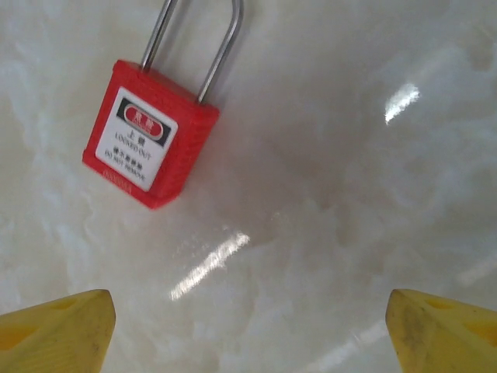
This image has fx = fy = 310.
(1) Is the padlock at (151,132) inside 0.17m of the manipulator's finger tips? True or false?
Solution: true
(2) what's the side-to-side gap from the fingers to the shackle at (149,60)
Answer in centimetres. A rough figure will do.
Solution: left 4cm
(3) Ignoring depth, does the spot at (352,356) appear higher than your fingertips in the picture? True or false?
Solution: false
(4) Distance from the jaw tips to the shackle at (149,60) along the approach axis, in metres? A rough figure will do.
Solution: 0.07m
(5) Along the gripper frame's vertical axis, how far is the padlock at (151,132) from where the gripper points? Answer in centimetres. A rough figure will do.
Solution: up 4cm
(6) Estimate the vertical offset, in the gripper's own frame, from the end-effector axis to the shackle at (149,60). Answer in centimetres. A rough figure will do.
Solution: up 7cm
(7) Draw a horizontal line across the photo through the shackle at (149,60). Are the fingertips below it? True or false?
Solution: true
